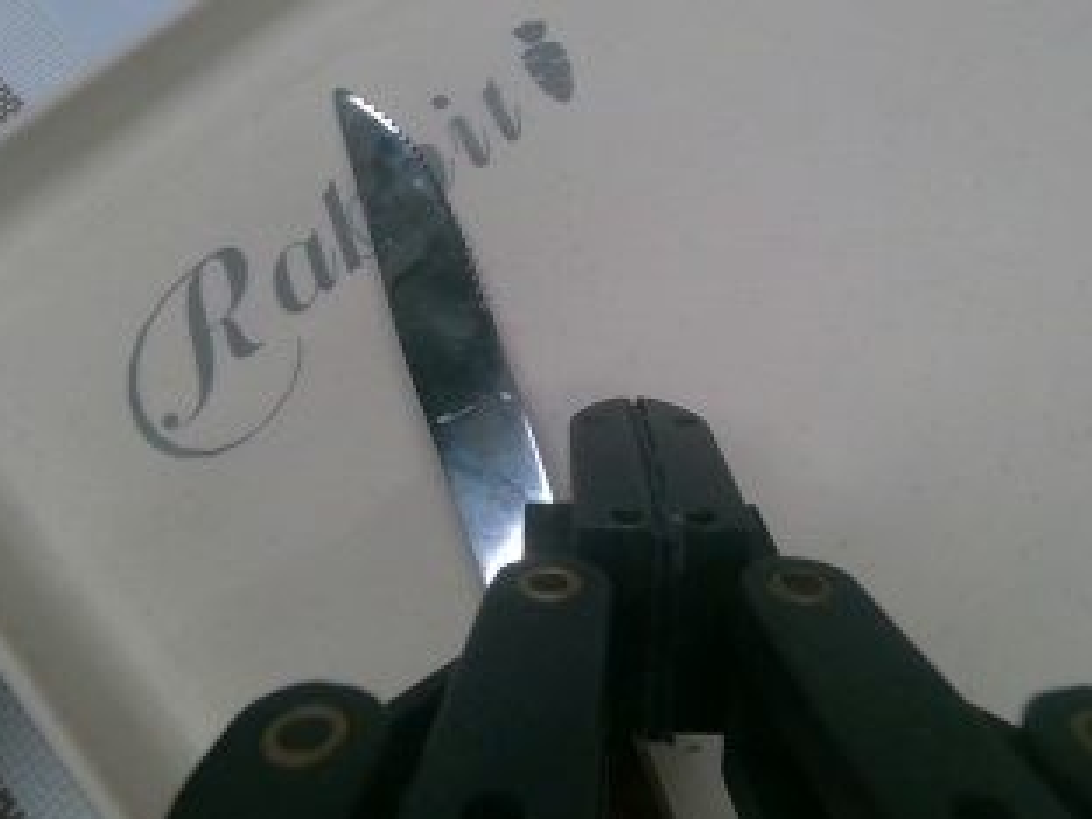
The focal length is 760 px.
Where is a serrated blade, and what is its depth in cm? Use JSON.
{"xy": [435, 295], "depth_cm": 12.6}
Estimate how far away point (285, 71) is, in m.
0.14
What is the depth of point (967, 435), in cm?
11.6
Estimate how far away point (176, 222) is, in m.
0.13
